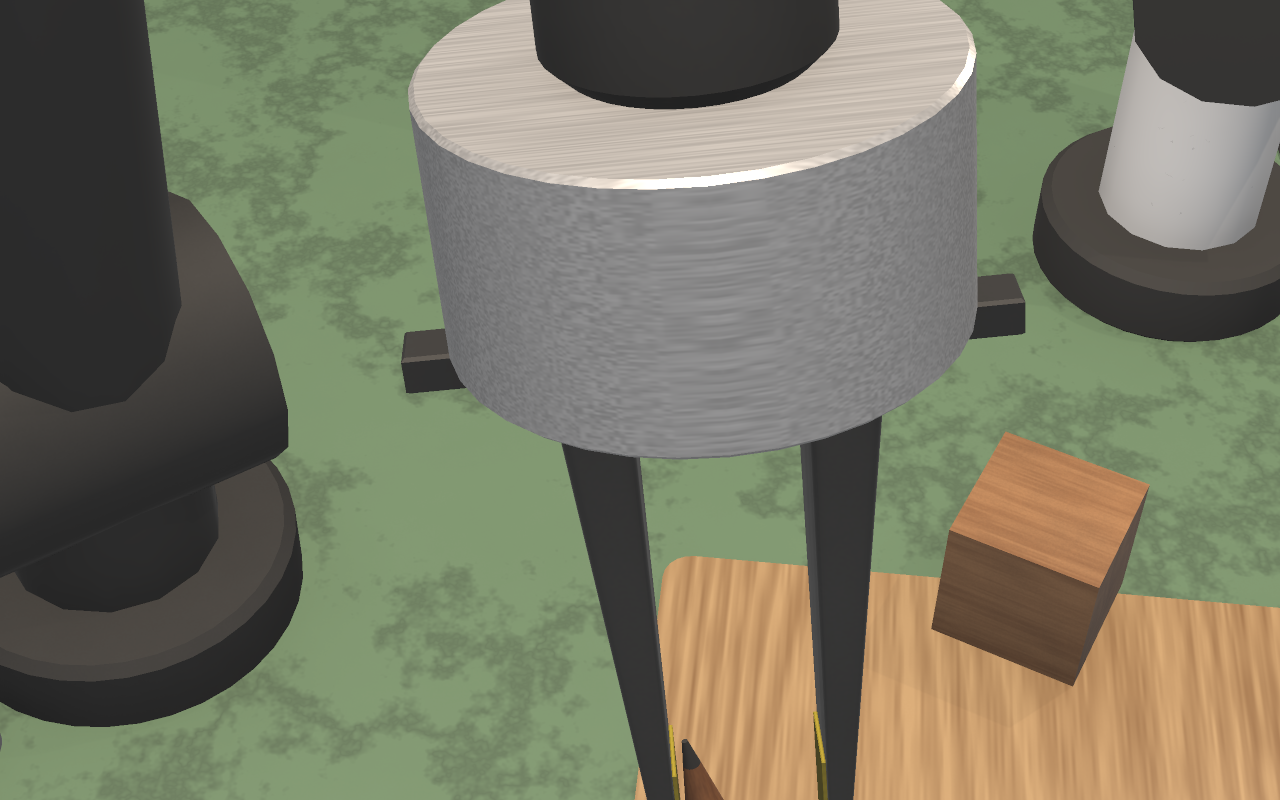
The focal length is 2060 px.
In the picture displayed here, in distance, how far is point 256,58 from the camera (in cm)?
104.6

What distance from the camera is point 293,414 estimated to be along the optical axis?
2.841ft

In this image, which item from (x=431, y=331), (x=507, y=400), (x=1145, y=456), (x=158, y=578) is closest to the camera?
(x=507, y=400)

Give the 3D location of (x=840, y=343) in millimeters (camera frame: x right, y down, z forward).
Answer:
(25, -7, 259)

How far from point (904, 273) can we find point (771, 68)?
31 mm

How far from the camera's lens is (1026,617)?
75.6 cm

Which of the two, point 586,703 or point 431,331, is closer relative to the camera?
point 431,331

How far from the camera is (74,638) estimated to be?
0.735 metres

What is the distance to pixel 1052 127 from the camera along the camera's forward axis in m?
1.015

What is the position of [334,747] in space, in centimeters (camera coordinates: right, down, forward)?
(-11.1, 12.6, 74.6)

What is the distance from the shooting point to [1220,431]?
2.846 ft

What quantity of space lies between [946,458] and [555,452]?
0.532 feet

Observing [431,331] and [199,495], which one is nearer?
[431,331]

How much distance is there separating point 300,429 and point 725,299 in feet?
2.060

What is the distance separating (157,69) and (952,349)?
82.9 cm

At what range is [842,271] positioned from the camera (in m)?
0.254

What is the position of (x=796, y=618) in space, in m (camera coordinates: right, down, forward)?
(0.060, 0.084, 0.789)

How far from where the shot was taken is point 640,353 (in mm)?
256

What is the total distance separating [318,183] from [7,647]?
1.042 ft

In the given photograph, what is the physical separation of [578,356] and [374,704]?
52.2 centimetres

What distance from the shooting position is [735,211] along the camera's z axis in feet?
0.804

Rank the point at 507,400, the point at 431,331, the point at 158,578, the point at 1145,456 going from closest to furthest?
the point at 507,400 → the point at 431,331 → the point at 158,578 → the point at 1145,456

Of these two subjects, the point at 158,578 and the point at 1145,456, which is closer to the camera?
the point at 158,578
